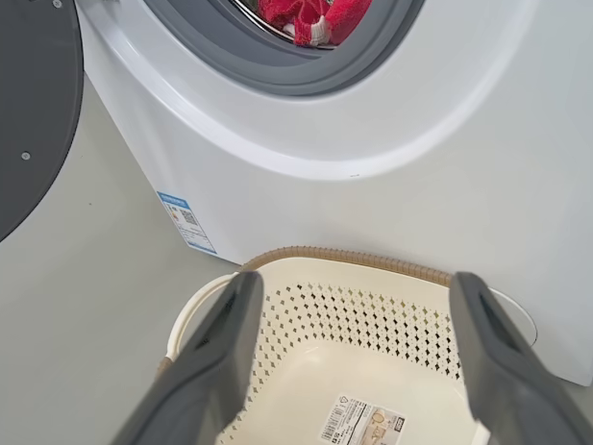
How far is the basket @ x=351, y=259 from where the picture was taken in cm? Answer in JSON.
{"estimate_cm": 48.0}
